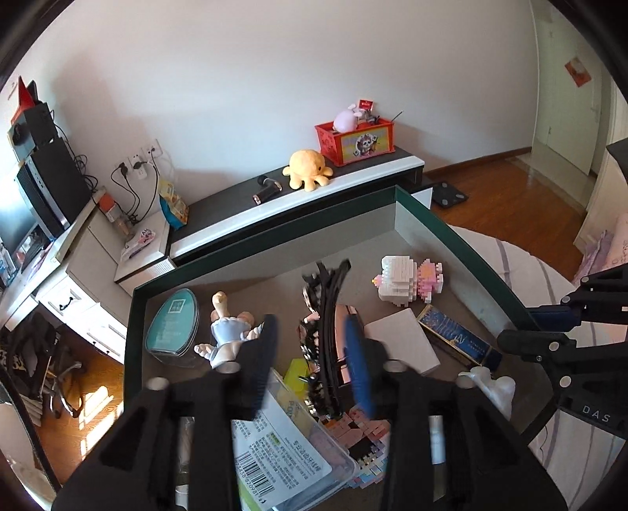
Tell me how far it is between the spot at (334, 255) and the spot at (499, 154). (in centimetres)
Answer: about 250.7 cm
How far back from the lens is the spot at (361, 274) (centimetres)?
Answer: about 22.1 cm
Would you say the spot at (469, 310) sits under 7 cm away from the camera? Reply YES or NO.
Answer: NO
When you look at this photo, can you tell me which of the two, the spot at (499, 154) or the spot at (368, 104), is positioned farther away from the camera that took it?
Answer: the spot at (499, 154)
Distance of the spot at (334, 255) from the lens (centimetres)?
Answer: about 24.2 cm
Estimate the camera's range to the spot at (378, 101). (in centimetres)
Answer: about 107.0 cm
